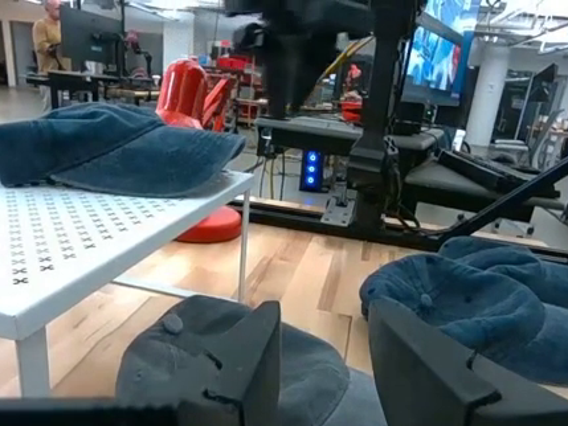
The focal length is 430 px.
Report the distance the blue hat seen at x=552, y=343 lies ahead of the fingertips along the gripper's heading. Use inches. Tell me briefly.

10.1 inches ahead.

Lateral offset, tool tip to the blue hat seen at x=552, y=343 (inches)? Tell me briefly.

Looks like 9.6 inches right.

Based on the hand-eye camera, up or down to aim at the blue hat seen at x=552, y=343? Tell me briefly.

Down, in its own frame.

